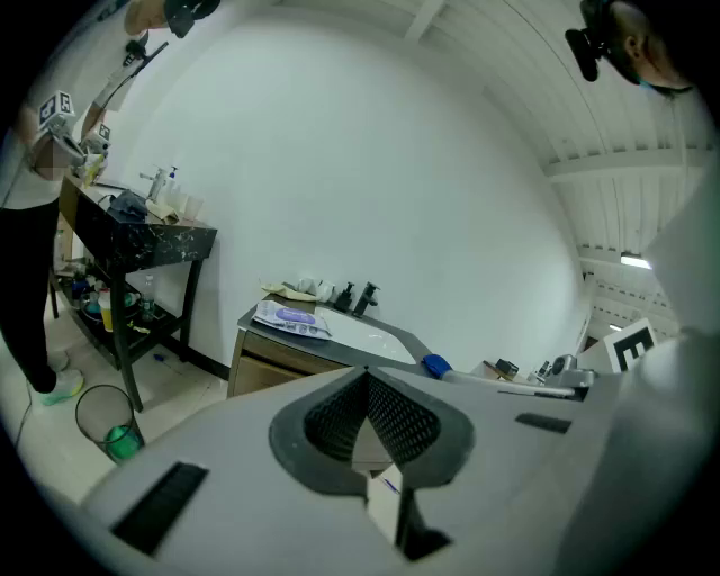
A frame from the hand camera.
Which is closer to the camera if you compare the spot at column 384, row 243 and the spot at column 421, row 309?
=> the spot at column 384, row 243
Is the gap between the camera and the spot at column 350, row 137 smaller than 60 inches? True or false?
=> true
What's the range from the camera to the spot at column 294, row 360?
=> roughly 14.9 inches
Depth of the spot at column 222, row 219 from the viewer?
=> roughly 25.5 inches
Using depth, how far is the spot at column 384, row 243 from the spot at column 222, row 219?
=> roughly 31.9 inches
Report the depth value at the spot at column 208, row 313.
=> roughly 28.4 inches
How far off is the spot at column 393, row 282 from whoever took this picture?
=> roughly 35.2 inches
